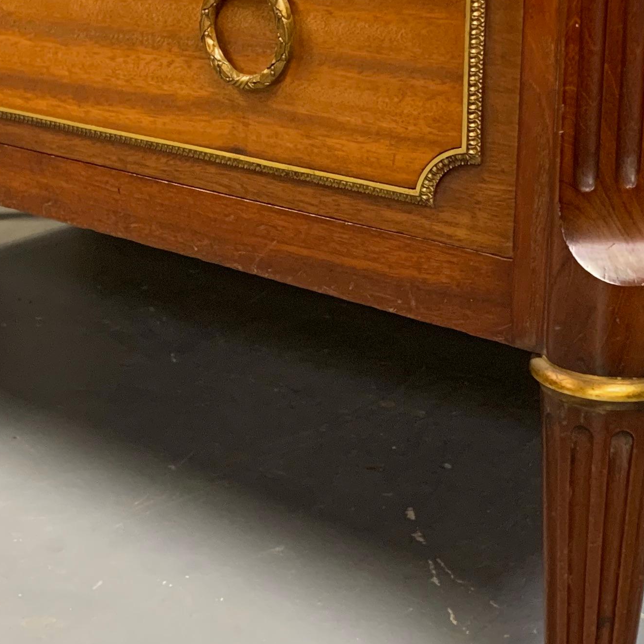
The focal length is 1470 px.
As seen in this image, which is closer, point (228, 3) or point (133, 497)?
point (228, 3)

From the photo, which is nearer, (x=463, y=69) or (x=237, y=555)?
(x=463, y=69)

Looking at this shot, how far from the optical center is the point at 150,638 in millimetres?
1083

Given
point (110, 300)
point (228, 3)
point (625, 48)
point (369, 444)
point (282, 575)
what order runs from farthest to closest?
point (110, 300), point (369, 444), point (282, 575), point (228, 3), point (625, 48)

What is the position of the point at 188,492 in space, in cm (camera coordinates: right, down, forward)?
(-12, 15, 130)

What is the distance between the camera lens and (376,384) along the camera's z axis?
151 cm

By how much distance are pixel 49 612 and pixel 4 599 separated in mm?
42

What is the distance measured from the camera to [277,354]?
1.59 m

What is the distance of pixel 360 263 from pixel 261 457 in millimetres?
519

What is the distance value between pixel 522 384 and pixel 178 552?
0.46 metres

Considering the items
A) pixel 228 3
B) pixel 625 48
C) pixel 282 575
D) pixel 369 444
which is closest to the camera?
pixel 625 48

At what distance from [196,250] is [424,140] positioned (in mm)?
205

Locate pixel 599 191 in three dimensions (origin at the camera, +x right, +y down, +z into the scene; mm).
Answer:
(140, -67, 761)

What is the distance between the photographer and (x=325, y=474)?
1.33 meters

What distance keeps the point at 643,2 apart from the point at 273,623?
571mm

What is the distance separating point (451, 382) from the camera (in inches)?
59.8

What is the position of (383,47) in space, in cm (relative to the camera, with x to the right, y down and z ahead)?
(3, -15, 81)

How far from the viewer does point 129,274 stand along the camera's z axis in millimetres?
1849

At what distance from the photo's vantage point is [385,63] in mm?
816

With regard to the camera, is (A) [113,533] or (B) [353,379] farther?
(B) [353,379]

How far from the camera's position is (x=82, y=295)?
178 cm

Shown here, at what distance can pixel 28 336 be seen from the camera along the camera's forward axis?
1648mm

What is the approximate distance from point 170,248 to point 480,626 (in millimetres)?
373
